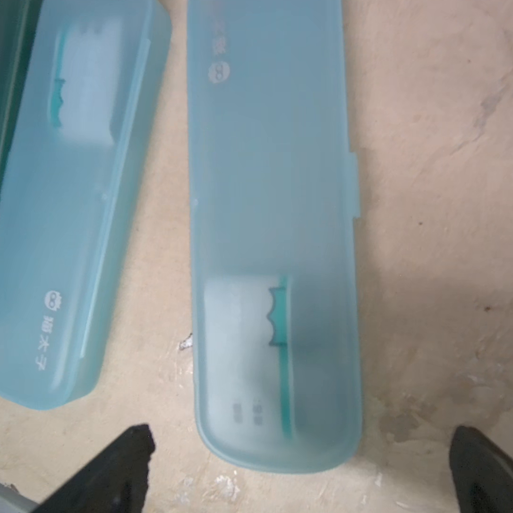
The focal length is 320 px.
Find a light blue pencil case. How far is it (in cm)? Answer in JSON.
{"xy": [103, 36], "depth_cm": 16.4}
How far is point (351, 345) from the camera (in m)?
0.131
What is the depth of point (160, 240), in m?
0.170
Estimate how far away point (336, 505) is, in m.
0.141
